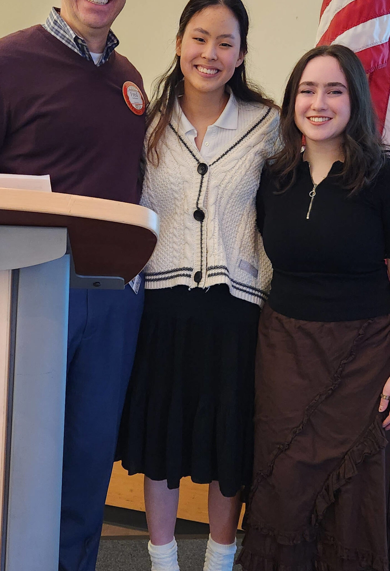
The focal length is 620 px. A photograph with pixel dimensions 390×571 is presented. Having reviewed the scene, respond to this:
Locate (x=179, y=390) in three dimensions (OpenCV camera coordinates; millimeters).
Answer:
(-39, 266, 1559)

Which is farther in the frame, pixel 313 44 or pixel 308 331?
pixel 313 44

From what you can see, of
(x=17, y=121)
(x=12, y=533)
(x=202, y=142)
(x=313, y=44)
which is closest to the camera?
(x=12, y=533)

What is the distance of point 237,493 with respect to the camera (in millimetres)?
1620

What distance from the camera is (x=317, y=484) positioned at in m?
1.46

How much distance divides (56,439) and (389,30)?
1.68 metres

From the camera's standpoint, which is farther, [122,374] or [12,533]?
[122,374]

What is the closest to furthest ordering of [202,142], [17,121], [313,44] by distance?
[17,121], [202,142], [313,44]

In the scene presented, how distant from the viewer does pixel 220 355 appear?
1.56 metres

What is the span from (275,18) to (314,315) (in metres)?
1.82

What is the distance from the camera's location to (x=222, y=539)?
64.9 inches

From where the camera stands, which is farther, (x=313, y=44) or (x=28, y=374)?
(x=313, y=44)

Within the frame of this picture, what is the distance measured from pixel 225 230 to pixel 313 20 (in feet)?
5.32

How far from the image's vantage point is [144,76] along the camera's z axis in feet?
9.98

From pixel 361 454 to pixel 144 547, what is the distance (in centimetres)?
113

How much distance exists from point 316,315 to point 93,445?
61 cm

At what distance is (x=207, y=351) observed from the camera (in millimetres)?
1542

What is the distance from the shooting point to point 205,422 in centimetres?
155

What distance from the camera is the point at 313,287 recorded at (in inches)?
58.4

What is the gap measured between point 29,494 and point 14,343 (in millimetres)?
175

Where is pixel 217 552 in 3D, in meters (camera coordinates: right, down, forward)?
(0.06, 0.71, 1.65)

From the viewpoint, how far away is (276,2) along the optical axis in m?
2.76

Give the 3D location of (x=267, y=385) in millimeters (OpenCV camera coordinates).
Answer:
(176, 245, 1513)
